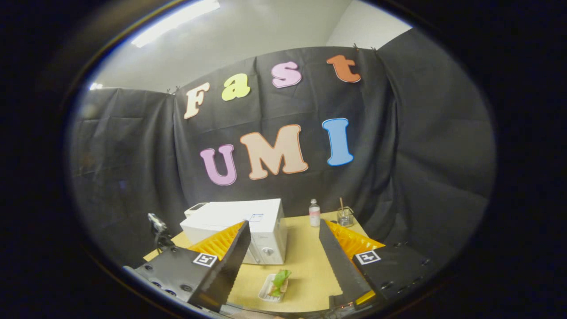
### Tell me the distance between the camera and the spot at pixel <354, 199>.
Approximately 81.3 cm.

### In this picture, how far from the camera is the spot at pixel <400, 186>?
Approximately 68.6 cm.

### i need the depth for the spot at pixel <217, 187>
Approximately 92.5 cm.

### Find the distance between the spot at pixel <318, 90> and the camera.
Approximately 74.7 cm.

### How far is the spot at pixel <307, 149> from where the picture was taken?
Approximately 80.2 cm.

### Depth estimate for the spot at pixel <283, 74>, please.
Approximately 76.8 cm.

### How far back from the lens is the spot at pixel <363, 136>?
Approximately 74.5 cm.

### Quick check: how far is the spot at pixel <283, 74> from the spot at pixel <318, 90>?
Approximately 25.8 cm.

